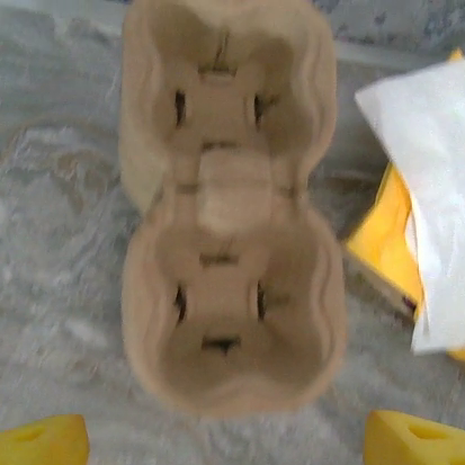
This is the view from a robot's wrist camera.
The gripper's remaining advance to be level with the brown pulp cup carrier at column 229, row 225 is 0.133 meters.
